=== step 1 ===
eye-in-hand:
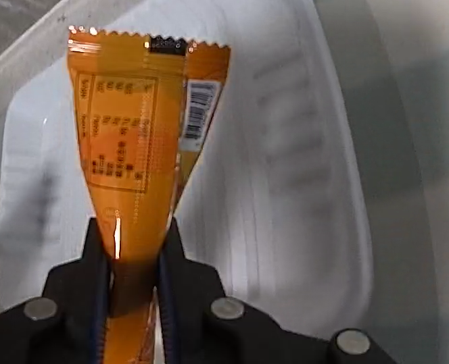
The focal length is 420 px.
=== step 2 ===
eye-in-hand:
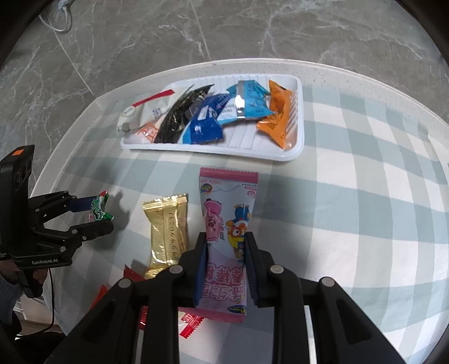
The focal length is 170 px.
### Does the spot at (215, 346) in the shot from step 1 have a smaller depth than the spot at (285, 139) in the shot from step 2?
Yes

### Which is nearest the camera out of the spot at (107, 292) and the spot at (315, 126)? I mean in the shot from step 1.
The spot at (107, 292)

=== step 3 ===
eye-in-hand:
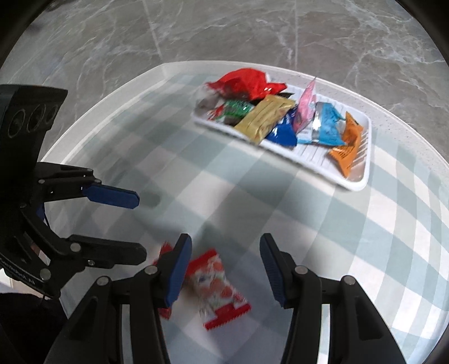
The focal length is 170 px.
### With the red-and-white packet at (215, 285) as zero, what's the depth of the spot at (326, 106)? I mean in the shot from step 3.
6.3 cm

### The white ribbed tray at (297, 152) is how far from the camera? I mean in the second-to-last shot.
15.9 cm

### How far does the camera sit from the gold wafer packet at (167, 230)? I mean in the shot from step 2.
15.9 cm

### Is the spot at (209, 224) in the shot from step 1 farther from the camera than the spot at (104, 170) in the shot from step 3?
No

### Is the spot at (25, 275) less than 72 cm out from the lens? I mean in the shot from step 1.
Yes

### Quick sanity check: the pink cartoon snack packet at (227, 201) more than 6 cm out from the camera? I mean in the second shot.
Yes

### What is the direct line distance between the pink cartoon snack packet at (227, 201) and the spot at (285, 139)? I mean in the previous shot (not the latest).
12.7 cm

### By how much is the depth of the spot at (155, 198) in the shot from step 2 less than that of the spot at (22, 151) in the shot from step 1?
11.5 cm

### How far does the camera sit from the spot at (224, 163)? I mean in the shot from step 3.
22.6 cm

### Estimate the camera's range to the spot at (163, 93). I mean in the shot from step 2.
26.6 cm

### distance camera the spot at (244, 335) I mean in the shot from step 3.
11.7 cm

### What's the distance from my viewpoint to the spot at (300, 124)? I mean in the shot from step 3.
19.7 cm

